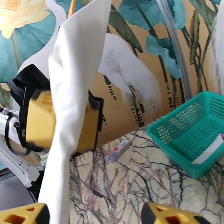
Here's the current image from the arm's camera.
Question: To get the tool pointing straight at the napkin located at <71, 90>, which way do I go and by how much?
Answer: Slide 1.6 cm to the left and 5.9 cm up.

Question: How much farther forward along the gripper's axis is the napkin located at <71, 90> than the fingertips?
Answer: 2.7 cm in the pointing direction.

